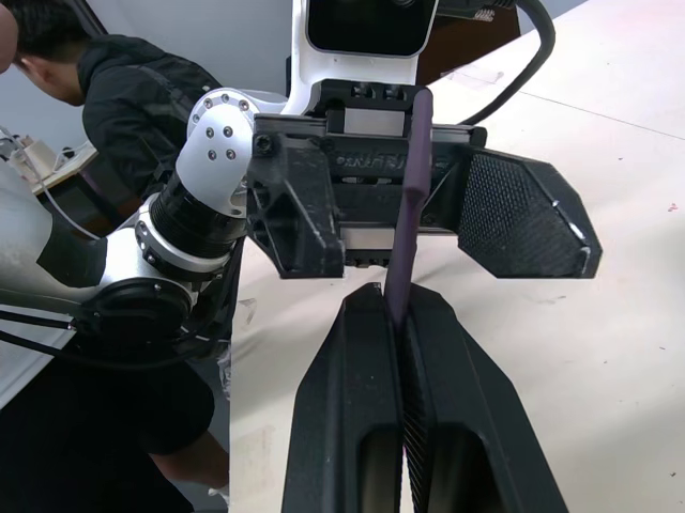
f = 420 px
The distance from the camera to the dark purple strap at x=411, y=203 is 7.7 centimeters.
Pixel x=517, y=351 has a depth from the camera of 23.4 centimeters.
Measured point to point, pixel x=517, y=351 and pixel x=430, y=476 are 19.3 centimeters apart.
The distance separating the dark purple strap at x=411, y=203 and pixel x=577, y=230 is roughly 3.2 centimeters.
